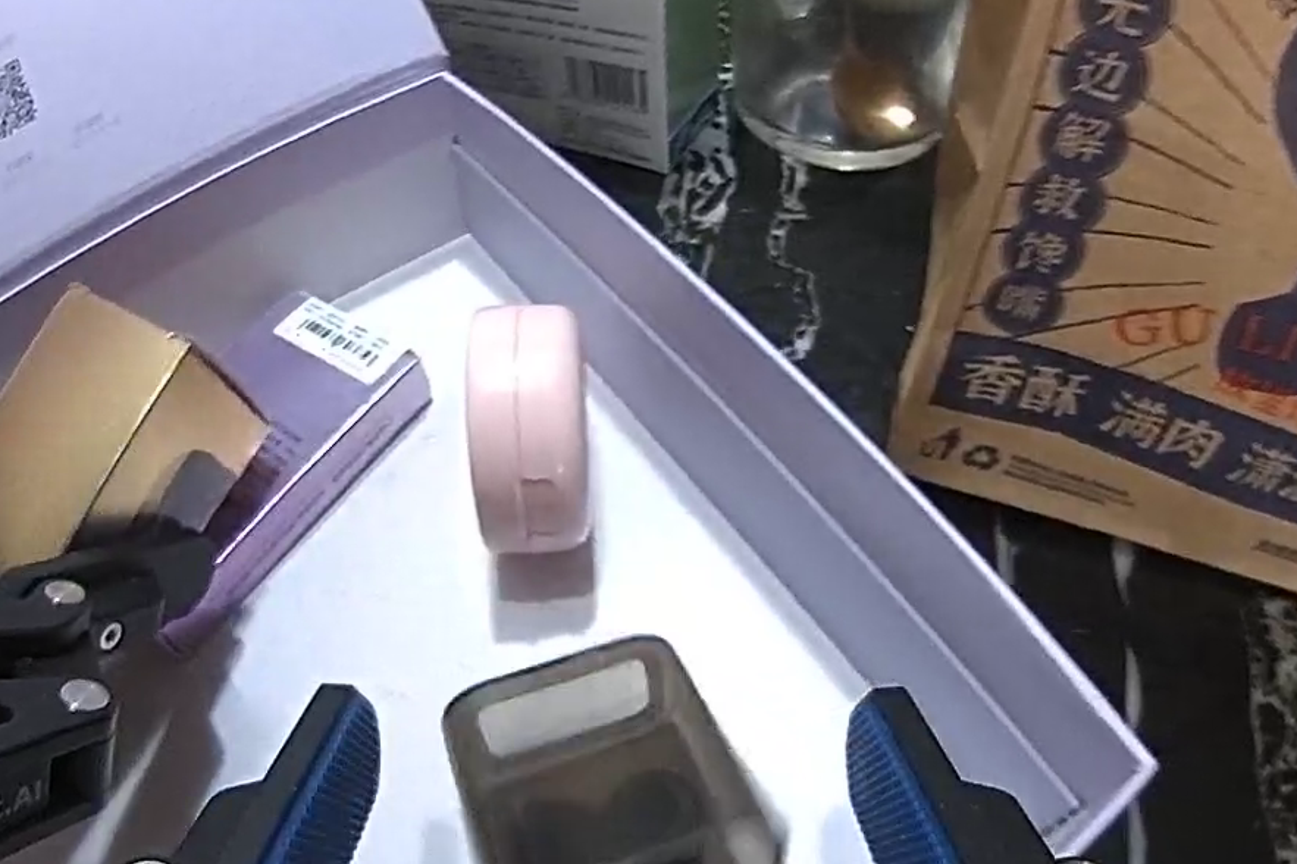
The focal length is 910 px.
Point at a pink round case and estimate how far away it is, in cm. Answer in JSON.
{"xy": [529, 447], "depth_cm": 15.9}
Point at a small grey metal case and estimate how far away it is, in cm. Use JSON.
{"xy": [619, 826], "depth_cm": 13.2}
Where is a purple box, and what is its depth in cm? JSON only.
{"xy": [334, 388], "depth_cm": 20.5}
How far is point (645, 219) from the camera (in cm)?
26.1
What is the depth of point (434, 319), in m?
0.237
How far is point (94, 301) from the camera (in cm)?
15.4
